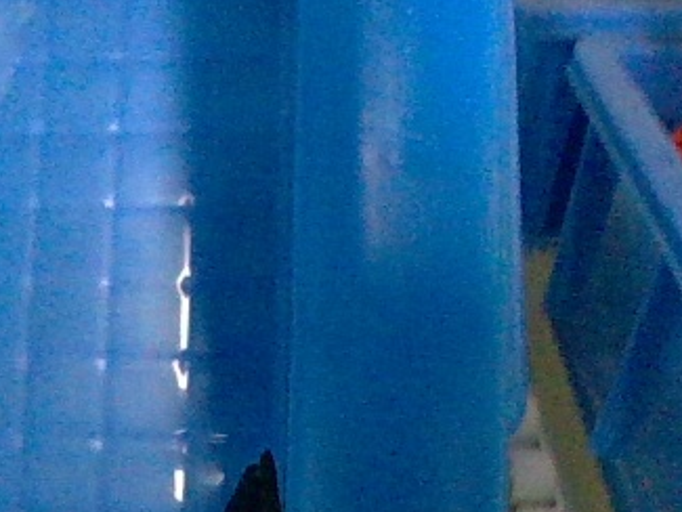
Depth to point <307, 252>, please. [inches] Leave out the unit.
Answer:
2.7
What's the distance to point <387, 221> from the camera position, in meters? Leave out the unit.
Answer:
0.068
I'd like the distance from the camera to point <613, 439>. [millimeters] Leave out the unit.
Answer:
431
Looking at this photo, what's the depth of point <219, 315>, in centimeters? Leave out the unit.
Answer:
21.7
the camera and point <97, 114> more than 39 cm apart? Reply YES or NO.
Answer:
NO
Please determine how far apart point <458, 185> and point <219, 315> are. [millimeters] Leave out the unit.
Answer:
155
